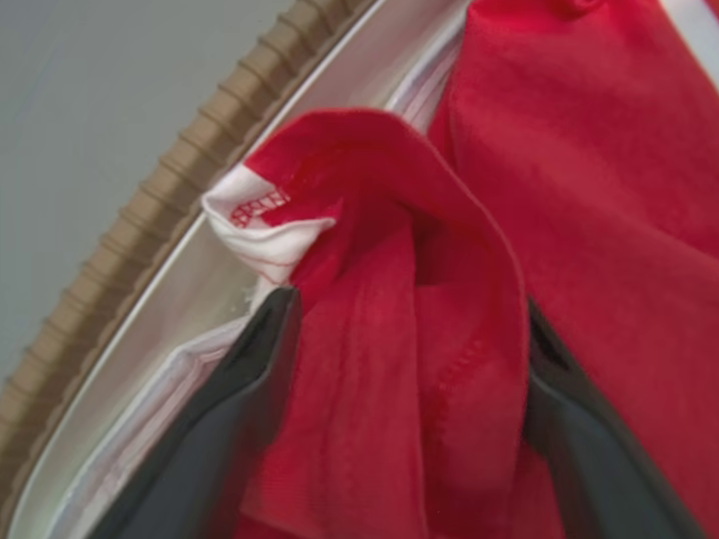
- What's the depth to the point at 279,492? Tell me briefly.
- From the lens, the point at 279,492 is about 8.8 cm away.
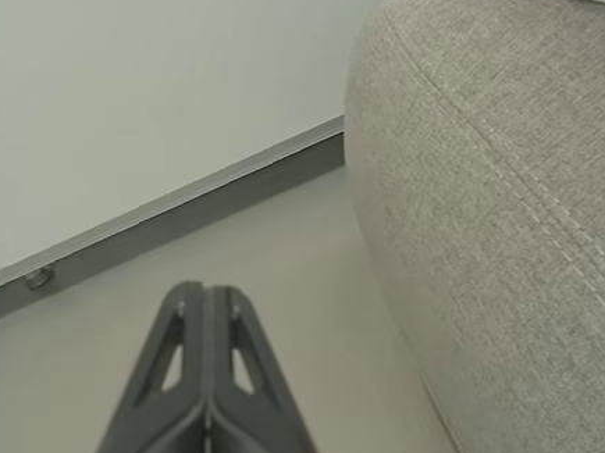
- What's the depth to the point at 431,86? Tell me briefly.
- From the lens, the point at 431,86 is about 31.1 cm away.
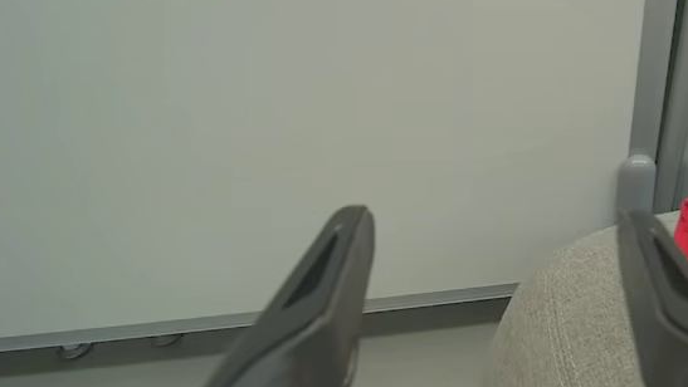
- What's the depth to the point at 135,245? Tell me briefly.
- From the lens, the point at 135,245 is about 67.2 cm away.
